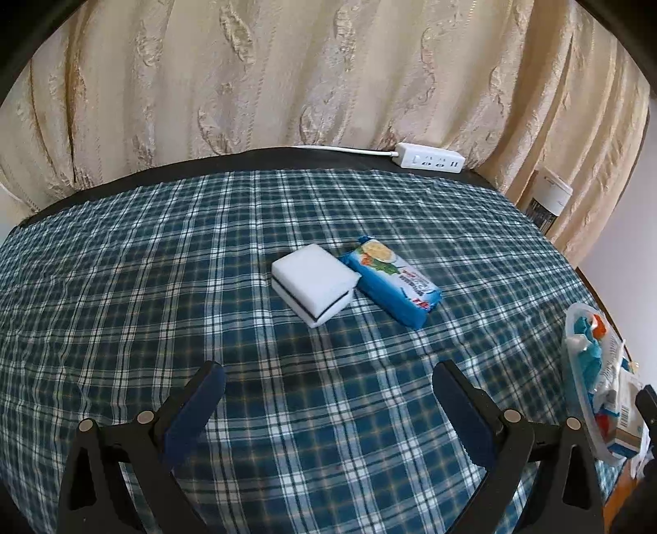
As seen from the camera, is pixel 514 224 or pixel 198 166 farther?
pixel 514 224

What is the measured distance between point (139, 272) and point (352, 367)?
20.9 cm

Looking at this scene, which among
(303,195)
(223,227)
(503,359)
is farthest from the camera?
(303,195)

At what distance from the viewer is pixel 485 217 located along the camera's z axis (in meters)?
0.357

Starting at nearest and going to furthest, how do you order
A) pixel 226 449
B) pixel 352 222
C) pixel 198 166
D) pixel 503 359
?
1. pixel 226 449
2. pixel 503 359
3. pixel 352 222
4. pixel 198 166

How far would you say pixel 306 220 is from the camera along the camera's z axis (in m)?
0.269

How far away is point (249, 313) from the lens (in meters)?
0.181

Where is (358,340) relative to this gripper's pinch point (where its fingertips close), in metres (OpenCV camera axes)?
(0.021, 0.003, 0.051)

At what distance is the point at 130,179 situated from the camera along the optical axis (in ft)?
0.978

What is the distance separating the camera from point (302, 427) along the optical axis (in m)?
0.135

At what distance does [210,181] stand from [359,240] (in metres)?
0.232

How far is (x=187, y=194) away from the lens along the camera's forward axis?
281mm

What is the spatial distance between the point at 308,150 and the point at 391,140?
0.165 metres

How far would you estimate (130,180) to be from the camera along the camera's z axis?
297mm

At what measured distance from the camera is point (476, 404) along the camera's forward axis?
7.0 centimetres

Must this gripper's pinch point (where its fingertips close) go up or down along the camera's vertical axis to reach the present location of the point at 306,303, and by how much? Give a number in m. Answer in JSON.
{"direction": "up", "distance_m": 0.025}

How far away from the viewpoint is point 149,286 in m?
0.183

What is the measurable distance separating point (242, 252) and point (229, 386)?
0.126 meters

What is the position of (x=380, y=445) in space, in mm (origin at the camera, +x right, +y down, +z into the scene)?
(31, 97, 134)

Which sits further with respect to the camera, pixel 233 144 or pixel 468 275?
pixel 233 144

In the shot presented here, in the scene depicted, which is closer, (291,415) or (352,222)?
(291,415)

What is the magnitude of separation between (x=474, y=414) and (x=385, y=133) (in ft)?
1.584

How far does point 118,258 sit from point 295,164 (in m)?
0.285

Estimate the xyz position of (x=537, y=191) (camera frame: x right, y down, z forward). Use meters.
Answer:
(0.572, -0.269, 0.486)

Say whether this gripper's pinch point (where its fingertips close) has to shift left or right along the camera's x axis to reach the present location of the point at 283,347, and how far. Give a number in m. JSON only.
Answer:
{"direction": "left", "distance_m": 0.032}

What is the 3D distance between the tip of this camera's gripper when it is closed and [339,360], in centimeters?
4.2

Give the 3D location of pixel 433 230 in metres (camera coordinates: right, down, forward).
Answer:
(0.130, -0.074, 0.296)
